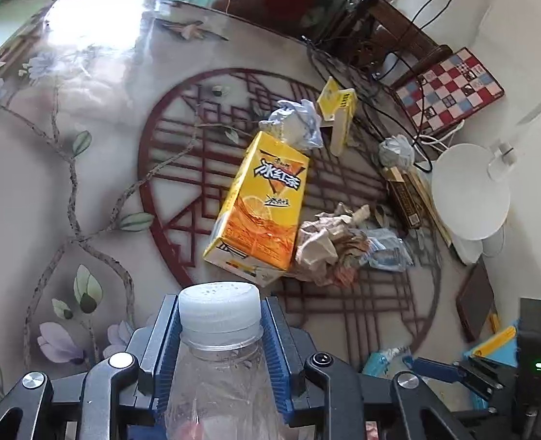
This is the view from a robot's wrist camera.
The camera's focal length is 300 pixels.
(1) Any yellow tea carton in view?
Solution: yes
